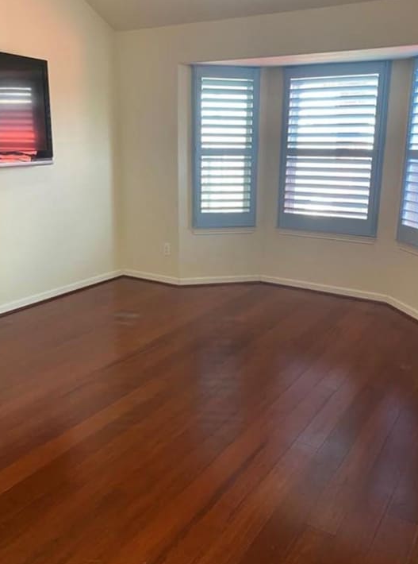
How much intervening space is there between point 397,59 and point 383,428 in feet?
10.2

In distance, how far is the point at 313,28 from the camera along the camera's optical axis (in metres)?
3.78

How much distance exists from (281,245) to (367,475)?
3069 millimetres

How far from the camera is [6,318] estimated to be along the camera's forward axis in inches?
160

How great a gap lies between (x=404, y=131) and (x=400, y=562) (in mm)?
3482

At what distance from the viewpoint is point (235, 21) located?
408 cm

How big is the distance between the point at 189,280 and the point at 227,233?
629mm

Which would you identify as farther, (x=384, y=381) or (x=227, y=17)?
(x=227, y=17)

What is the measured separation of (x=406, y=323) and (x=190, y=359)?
193 centimetres

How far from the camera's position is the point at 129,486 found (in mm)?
2122

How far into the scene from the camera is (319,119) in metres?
4.47

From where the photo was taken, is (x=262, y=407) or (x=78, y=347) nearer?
(x=262, y=407)

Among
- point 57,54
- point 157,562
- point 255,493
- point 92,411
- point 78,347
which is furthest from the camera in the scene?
point 57,54

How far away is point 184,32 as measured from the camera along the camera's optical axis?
14.2ft

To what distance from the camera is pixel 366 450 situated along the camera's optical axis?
237 cm

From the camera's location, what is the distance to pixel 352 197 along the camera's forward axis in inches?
177

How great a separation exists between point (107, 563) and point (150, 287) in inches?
133

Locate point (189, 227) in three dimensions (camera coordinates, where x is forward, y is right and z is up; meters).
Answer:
(4.89, -0.19, 0.56)

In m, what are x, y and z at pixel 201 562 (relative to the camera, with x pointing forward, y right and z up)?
(1.72, -0.02, -0.98)

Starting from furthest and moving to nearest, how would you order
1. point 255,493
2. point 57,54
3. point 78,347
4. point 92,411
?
point 57,54
point 78,347
point 92,411
point 255,493

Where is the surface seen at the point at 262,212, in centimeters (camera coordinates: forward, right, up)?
(499, 57, 73)

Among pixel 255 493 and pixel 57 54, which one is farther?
pixel 57 54

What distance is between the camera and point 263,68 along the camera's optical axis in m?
4.62
